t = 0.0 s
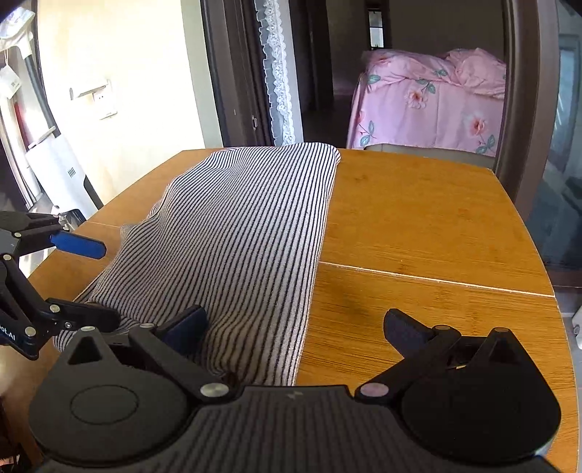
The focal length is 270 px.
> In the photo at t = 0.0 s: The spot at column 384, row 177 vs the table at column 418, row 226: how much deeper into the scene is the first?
around 81 millimetres
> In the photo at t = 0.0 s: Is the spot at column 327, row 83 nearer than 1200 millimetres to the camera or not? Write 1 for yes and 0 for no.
0
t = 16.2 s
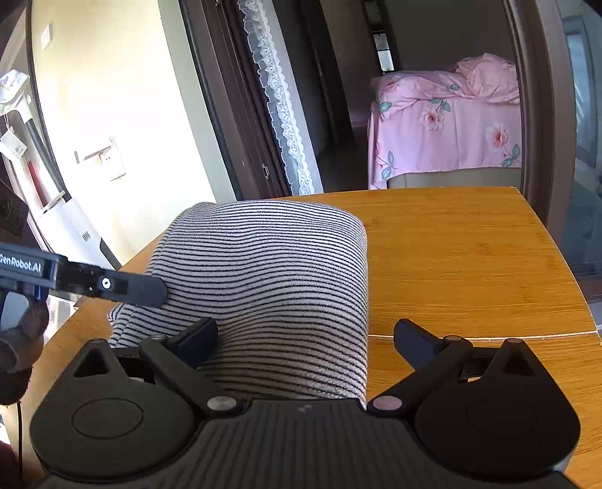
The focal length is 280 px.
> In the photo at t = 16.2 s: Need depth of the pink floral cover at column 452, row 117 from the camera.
around 911 millimetres
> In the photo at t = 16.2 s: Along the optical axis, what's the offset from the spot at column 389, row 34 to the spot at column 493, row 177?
around -1274 millimetres
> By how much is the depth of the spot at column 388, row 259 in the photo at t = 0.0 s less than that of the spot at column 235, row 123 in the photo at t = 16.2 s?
404 millimetres
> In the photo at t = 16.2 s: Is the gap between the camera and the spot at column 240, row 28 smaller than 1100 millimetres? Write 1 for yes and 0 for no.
1
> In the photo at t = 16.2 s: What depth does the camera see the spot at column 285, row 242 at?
around 179 millimetres
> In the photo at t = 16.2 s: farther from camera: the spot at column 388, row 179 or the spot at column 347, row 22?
the spot at column 347, row 22
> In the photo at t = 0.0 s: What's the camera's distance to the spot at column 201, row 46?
around 497 millimetres
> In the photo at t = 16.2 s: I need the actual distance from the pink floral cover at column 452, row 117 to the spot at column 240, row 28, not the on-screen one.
around 840 millimetres
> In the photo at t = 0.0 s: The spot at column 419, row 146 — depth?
around 1072 millimetres
